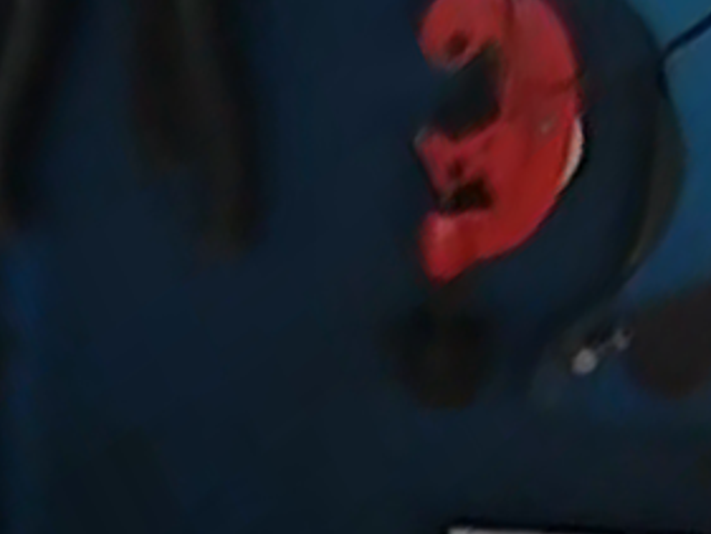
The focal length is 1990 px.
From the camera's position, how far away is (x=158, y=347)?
712 millimetres

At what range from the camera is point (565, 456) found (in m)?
0.737

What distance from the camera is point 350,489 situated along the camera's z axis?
736 millimetres

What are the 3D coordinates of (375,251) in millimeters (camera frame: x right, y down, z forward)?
(7, -5, 698)

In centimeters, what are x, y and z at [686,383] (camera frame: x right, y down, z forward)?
(12.1, 4.2, 72.6)

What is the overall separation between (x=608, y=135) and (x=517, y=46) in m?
0.048

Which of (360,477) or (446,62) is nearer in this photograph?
(446,62)

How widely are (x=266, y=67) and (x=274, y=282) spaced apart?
0.080 m

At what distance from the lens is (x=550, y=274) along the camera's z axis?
70.5 cm

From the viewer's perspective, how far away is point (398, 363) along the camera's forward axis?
71.7cm

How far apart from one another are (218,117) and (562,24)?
0.119 meters

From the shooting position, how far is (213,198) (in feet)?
2.262

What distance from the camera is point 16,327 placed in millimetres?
700

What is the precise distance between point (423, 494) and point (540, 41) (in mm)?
177

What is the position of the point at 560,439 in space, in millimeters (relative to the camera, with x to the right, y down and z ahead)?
(76, 63, 733)

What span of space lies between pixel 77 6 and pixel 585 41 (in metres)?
0.170

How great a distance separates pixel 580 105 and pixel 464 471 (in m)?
0.145

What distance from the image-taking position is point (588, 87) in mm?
683

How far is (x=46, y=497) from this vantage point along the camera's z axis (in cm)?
72.7
